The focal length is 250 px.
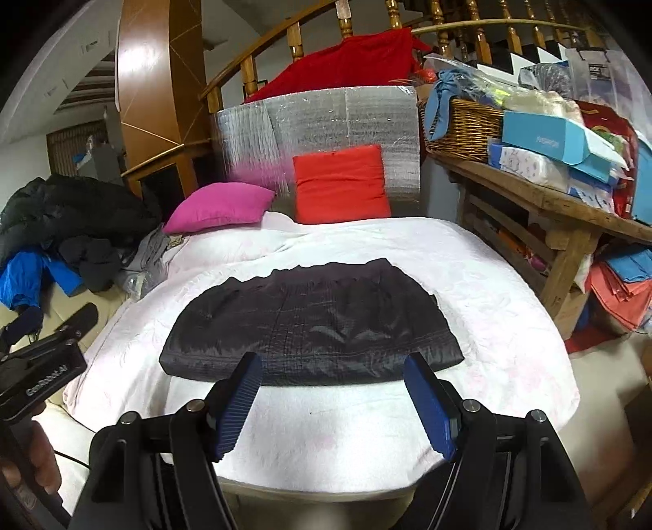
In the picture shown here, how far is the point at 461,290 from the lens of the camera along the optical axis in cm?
52.0

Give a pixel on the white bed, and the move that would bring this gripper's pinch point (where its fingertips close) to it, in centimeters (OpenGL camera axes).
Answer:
(509, 285), offset (44.6, 3.8, -38.0)

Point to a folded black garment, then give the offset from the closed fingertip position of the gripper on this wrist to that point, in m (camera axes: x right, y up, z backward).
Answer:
(312,324), offset (-0.030, -0.024, -0.261)

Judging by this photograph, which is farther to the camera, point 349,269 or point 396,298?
point 349,269

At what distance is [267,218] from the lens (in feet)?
2.88

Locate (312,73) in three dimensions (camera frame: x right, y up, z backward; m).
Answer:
(-0.083, 0.967, -0.827)

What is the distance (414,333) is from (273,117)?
43.38 inches

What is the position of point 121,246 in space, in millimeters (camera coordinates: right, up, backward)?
(-741, 140, -650)

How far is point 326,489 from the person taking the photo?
0.26 meters

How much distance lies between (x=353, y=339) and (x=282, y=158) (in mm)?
1021

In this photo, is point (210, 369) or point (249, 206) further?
point (249, 206)

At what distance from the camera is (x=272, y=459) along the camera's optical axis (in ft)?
0.95

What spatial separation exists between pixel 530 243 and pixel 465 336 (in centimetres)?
54.8

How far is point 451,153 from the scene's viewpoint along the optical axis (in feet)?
2.31

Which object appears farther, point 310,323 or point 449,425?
point 310,323

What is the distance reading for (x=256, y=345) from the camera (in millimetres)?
359

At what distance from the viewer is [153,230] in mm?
772

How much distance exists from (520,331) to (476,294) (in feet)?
0.45

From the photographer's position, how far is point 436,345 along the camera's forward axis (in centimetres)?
33.7
